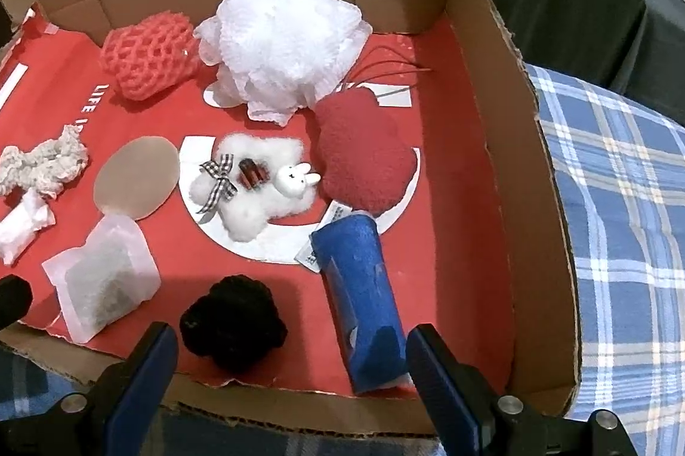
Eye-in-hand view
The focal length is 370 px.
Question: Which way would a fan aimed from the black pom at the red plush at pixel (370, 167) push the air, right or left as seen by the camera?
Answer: right

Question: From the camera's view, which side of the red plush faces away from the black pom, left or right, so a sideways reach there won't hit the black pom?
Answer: right

